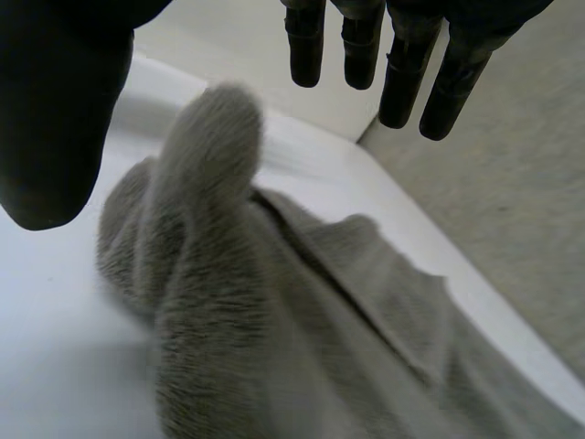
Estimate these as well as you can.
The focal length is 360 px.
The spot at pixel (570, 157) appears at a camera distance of 52.5 cm.
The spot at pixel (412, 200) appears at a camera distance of 72.1 cm.
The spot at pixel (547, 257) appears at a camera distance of 52.8 cm.
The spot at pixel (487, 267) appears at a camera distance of 59.2 cm.
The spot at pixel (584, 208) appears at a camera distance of 50.4 cm.
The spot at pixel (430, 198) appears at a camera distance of 69.8 cm.
